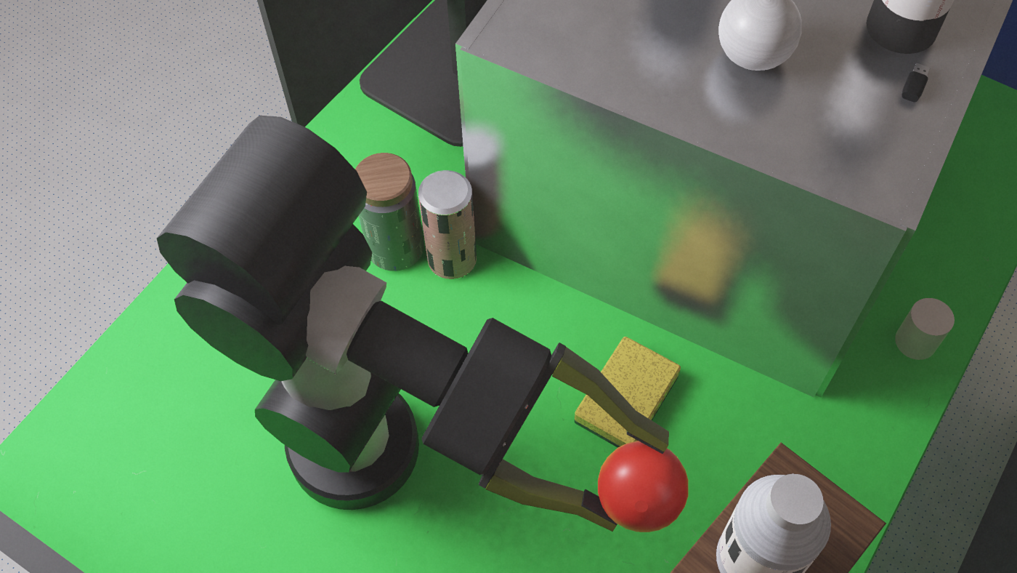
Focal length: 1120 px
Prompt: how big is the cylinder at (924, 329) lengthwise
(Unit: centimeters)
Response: 6.6

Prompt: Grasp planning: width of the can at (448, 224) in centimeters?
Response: 5.1

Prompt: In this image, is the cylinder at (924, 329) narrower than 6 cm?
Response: Yes

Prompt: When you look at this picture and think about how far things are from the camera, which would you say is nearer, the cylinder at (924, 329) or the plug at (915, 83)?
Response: plug

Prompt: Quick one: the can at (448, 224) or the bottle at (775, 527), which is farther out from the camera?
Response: can

